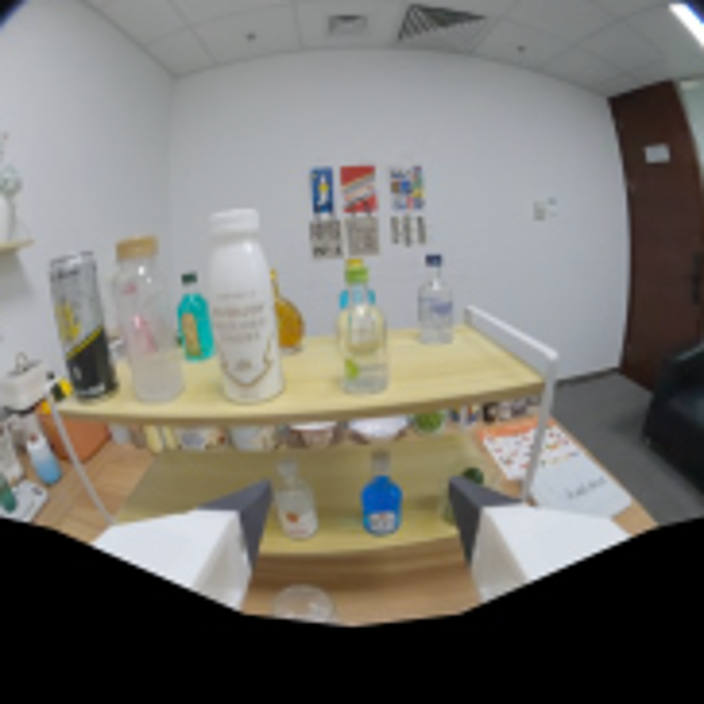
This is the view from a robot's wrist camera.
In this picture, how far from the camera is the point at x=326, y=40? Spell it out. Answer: One hundred forty-two centimetres.
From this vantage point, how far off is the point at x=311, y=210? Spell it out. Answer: One hundred eighty-eight centimetres.
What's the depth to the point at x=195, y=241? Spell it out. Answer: One hundred eighty-nine centimetres.
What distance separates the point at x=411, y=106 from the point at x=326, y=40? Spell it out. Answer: Seventy-three centimetres.
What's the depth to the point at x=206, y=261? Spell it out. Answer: One hundred ninety-three centimetres.
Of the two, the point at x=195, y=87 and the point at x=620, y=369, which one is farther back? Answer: The point at x=620, y=369.
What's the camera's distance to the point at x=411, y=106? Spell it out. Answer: One hundred sixty-nine centimetres.
